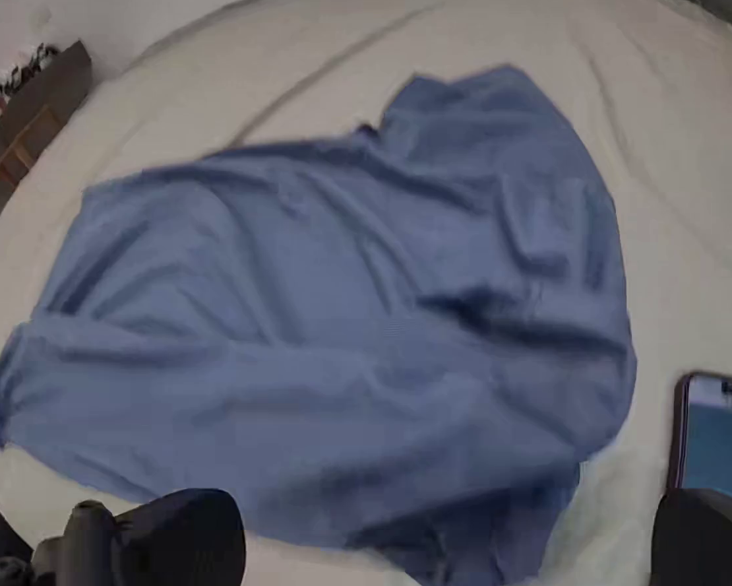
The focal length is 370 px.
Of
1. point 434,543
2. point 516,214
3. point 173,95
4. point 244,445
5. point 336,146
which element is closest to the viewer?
point 434,543

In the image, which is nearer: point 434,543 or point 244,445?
point 434,543

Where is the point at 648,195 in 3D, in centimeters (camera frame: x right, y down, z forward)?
(21.1, -8.1, 22.5)

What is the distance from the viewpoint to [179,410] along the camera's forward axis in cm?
23.2

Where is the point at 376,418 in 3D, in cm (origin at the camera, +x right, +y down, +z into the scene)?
(0.4, 6.8, 19.8)

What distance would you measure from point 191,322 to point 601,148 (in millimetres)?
357

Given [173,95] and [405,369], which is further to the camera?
[173,95]

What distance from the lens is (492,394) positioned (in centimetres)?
18.1

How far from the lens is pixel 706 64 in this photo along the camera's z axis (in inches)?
12.10

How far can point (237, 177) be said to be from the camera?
13.33 inches

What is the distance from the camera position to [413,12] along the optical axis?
529 mm

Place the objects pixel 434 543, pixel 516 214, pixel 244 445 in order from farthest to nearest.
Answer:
pixel 516 214 > pixel 244 445 > pixel 434 543

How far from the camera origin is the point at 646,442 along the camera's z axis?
148 mm

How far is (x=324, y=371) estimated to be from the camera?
0.220m

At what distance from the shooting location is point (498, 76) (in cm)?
33.4

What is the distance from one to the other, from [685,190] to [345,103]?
346 millimetres

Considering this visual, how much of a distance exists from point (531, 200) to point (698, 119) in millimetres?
252

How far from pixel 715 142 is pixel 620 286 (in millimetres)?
231

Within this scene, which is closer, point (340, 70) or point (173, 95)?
point (340, 70)

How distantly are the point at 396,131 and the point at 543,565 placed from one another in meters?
0.332

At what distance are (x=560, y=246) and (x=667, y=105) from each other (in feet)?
0.867

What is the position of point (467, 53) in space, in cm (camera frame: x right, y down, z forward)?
(11.1, -30.1, 39.8)

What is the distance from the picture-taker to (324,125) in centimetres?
37.0
